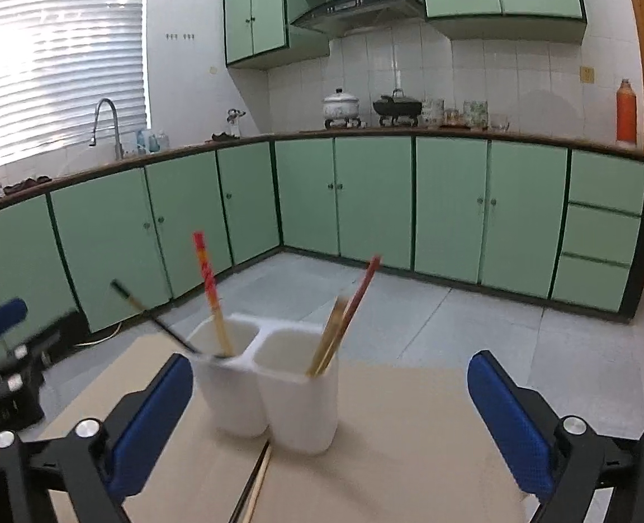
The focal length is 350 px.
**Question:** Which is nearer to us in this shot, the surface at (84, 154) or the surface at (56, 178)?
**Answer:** surface at (56, 178)

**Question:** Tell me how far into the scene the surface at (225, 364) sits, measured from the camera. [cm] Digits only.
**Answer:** 29.0

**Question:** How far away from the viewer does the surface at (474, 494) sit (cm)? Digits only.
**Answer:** 24.7

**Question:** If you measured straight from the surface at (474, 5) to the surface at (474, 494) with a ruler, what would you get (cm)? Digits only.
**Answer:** 174.1

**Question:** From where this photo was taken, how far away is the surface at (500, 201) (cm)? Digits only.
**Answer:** 136.0

